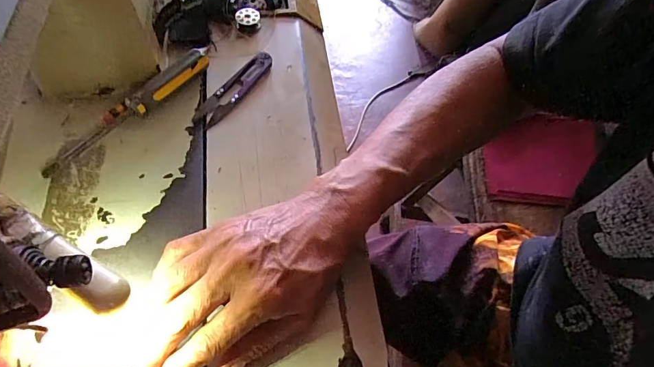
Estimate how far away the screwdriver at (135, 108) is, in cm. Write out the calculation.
Edges: (41, 173), (207, 55)
True size parallel to the image plane ~ 17.7 cm
Apparent size = sqrt((207 - 41)**2 + (173 - 55)**2) = 204 px
Focal length ~ 410 px
Depth = focal length * true size / apparent size = 410 * 17.7 / 204 = 35.6 cm
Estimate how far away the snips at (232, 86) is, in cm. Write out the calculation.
Edges: (193, 125), (271, 55)
True size parallel to the image plane ~ 9.7 cm
Apparent size = sqrt((271 - 193)**2 + (125 - 55)**2) = 105 px
Depth = focal length * true size / apparent size = 410 * 9.7 / 105 = 37.9 cm
